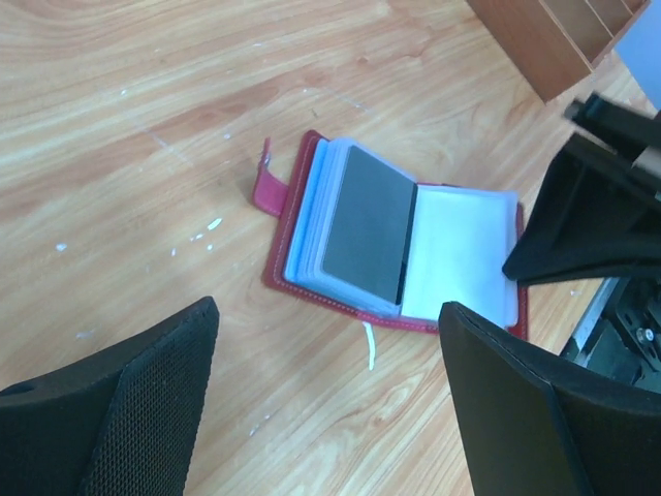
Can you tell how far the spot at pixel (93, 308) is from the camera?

It's 193 mm away.

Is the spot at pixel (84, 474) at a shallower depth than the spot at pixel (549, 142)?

Yes

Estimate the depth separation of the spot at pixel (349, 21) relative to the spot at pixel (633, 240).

Roughly 152 mm.

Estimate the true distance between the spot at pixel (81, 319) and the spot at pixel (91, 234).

Looks like 39 mm.

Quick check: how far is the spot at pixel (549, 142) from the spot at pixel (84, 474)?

My estimate is 445 mm.

